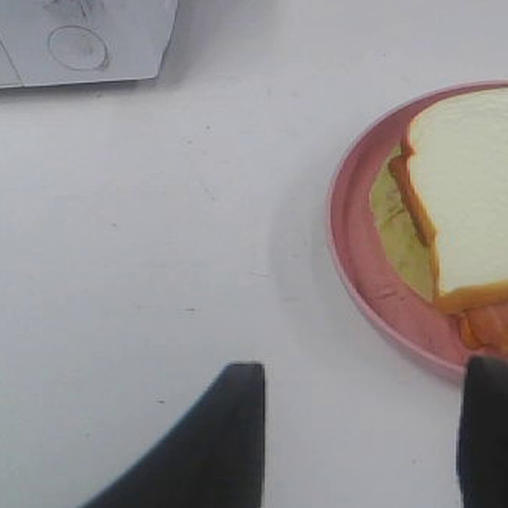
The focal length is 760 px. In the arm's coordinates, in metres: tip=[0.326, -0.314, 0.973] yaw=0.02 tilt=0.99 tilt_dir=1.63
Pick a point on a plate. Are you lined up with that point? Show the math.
Plate: pixel (349, 224)
Going straight down, the gripper lands: below the picture
Error right in the picture ~ -0.012 m
Error up in the picture ~ 0.207 m
Picture right, in the arm's axes = (cos(yaw), sin(yaw)) = (cos(0.02), sin(0.02)) = (1.000, 0.020)
Picture up, in the arm's axes = (-sin(yaw), cos(yaw)) = (-0.020, 1.000)
Move = error right * picture right + error up * picture up = -0.012 * (1.000, 0.020) + 0.207 * (-0.020, 1.000) = (-0.016, 0.207) m
Target = tip + move = (0.326, -0.314) + (-0.016, 0.207) = (0.310, -0.107) m
Length of the move = sqrt((-0.016)**2 + 0.207**2) = 0.208 m
Lined up (within 0.02 m)? 0.208 >= 0.02, so no
